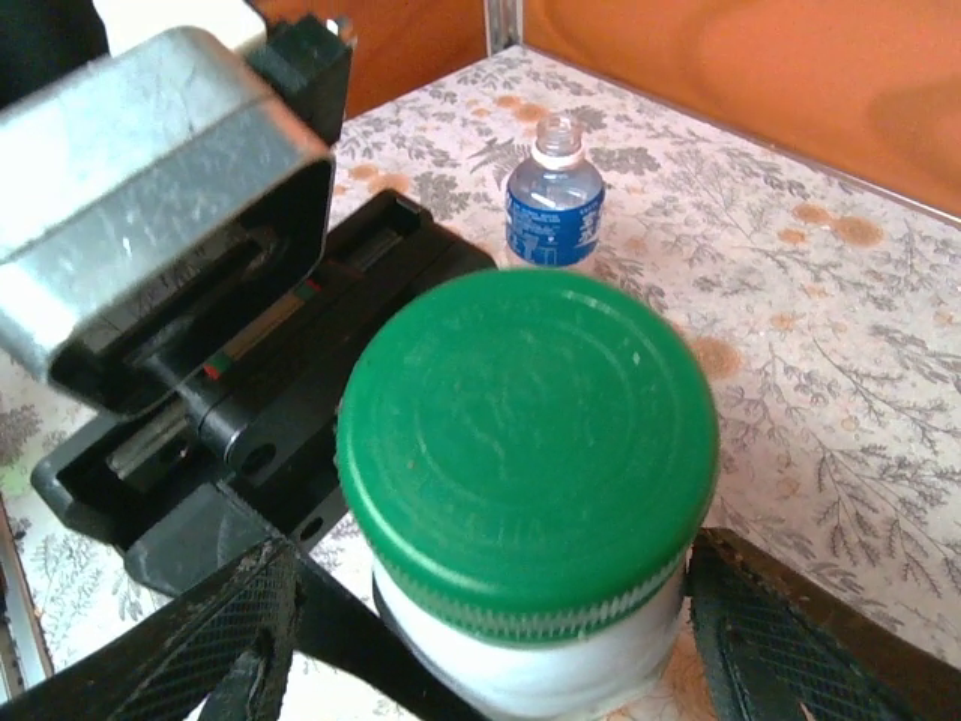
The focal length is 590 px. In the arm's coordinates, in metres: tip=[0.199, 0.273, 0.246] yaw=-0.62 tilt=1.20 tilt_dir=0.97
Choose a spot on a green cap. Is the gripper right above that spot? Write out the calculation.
Green cap: pixel (526, 452)
Going straight down, the gripper lands at: (495, 561)
Gap right in the image ≈ 0.006 m
Gap up in the image ≈ -0.010 m (as if seen from straight overhead; perspective puts the point's pixel above the landing spot)
Image right, in the arm's axes = (cos(yaw), sin(yaw)) = (cos(-0.62), sin(-0.62)) = (0.814, -0.581)
Image up, in the arm's axes = (-sin(yaw), cos(yaw)) = (0.581, 0.814)
Move = gap right × image right + gap up × image up = 0.006 × (0.814, -0.581) + (-0.010) × (0.581, 0.814) = (-0.001, -0.012) m
Target = tip + move = (0.199, 0.273) + (-0.001, -0.012) = (0.198, 0.261) m
Distance to move = √((-0.001)² + (-0.012)²) = 0.012 m
Lined up (within 0.02 m)? 0.012 < 0.02, so yes
